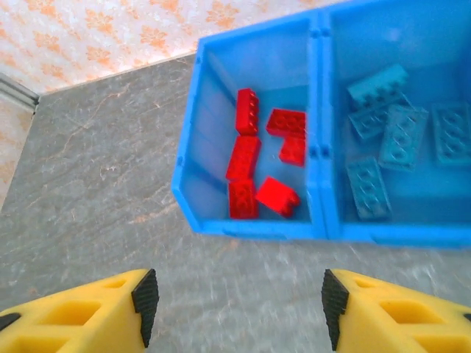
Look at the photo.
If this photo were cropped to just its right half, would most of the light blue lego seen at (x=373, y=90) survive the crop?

Yes

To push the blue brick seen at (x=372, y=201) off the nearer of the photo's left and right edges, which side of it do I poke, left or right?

Left

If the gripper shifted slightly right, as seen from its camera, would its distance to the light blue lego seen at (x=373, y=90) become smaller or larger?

Smaller

